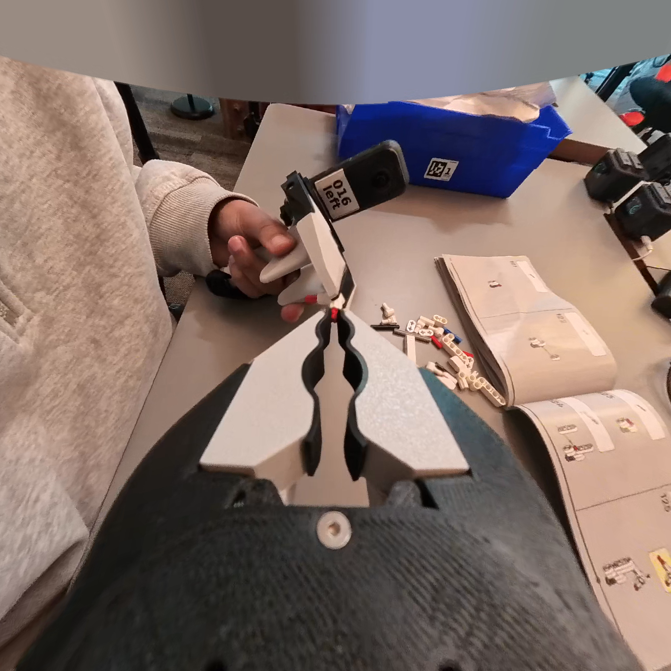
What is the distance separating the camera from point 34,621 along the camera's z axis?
0.165 meters

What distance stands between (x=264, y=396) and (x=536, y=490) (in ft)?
0.227

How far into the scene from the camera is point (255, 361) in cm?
9.7

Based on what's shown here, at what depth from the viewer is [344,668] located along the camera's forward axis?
0.037 m

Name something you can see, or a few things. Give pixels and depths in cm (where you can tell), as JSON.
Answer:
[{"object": "open instruction booklet", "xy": [526, 326], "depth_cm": 29.5}, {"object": "connector", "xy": [339, 302]}, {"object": "blue bin", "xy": [472, 156], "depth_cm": 38.7}]

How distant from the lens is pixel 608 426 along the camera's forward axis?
0.793 ft

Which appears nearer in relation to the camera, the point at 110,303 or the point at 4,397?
the point at 4,397

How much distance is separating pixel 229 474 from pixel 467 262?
0.361 meters

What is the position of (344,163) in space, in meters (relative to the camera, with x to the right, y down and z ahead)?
(0.008, -0.154, 0.253)

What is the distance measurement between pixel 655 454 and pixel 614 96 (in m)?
3.848

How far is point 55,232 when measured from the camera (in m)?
0.166

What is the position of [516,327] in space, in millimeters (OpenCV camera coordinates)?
(188, -8, 293)

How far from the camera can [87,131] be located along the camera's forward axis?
0.176 meters

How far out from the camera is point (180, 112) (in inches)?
64.64

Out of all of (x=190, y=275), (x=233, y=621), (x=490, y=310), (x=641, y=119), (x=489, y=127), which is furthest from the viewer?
(x=641, y=119)

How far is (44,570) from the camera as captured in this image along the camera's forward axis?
6.04 inches

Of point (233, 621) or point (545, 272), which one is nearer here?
point (233, 621)

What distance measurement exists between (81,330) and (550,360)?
0.386 meters
